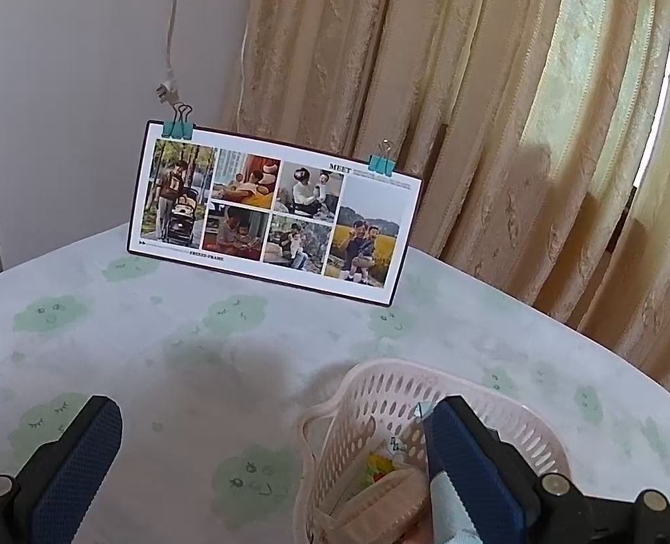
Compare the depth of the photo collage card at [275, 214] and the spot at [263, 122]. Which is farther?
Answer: spot at [263, 122]
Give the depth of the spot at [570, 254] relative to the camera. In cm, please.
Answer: 81
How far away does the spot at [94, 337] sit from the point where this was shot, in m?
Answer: 0.28
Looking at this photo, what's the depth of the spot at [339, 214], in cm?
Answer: 41
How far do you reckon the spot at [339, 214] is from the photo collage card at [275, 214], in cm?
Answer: 7
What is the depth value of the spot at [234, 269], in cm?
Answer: 41
